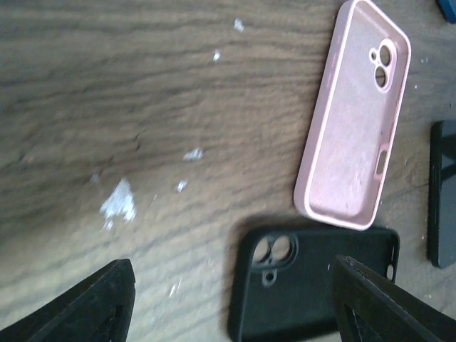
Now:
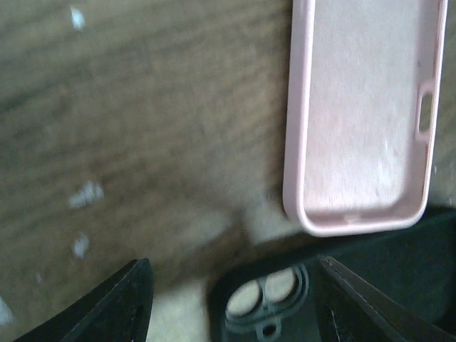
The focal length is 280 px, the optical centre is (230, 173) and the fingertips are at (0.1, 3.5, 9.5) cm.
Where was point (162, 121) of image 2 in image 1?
[242, 124]
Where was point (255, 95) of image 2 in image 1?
[291, 124]
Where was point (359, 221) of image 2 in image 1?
[335, 218]
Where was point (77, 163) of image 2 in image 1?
[194, 134]
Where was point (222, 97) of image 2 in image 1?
[275, 120]
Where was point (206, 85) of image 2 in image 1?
[269, 111]
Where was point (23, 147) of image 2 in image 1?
[171, 116]
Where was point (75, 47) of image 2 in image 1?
[211, 70]
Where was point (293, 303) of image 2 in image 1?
[286, 263]
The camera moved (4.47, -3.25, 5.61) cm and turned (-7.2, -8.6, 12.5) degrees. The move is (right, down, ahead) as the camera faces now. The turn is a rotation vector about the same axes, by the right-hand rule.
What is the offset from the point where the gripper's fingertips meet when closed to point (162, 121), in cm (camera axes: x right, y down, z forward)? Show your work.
Match in image 1: (242, 124)
Lens distortion: small
Corrected for the turn = (242, 124) rotated by (7.2, 8.6, -12.5) degrees = (270, 80)
Parallax in x = 270 - 162 = 108 px
Pixels from centre = 270 - 230 = 40 px
Depth = (focal length * move right - pixels from centre * move ahead) / parallax = (280 * 4.47 - 40 * 5.61) / 108 = (1251.6 - 224.4) / 108 = 1027.2 / 108 = 9.5 cm
Right of the camera = (x - centre x) * depth / focal length = (162 - 230) * 9.5 / 280 = -2.3 cm
Down from the camera = (y - centre y) * depth / focal length = (121 - 173) * 9.5 / 280 = -1.8 cm
From the fingertips = (right, down, depth) - fingertips = (-2.3, -1.8, 9.5) - (0.1, 3.5, 9.5) = (-2.4, -5.3, 0.0) cm
If I closed now, would that point be between the fingertips? no
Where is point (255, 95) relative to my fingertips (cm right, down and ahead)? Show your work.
Match in image 1: (291, 124)
Lens distortion: small
Corrected for the turn = (291, 124) rotated by (7.2, 8.6, -12.5) degrees = (322, 66)
Parallax in x = 322 - 255 = 67 px
Pixels from centre = 322 - 230 = 92 px
Depth = (focal length * move right - pixels from centre * move ahead) / parallax = (280 * 4.47 - 92 * 5.61) / 67 = (1251.6 - 516.12) / 67 = 735.48 / 67 = 11.0 cm
Right of the camera = (x - centre x) * depth / focal length = (255 - 230) * 11.0 / 280 = 1.0 cm
Down from the camera = (y - centre y) * depth / focal length = (95 - 173) * 11.0 / 280 = -3.1 cm
From the fingertips = (right, down, depth) - fingertips = (1.0, -3.1, 11.0) - (0.1, 3.5, 9.5) = (0.9, -6.6, 1.5) cm
If I closed now, would that point be between the fingertips? no
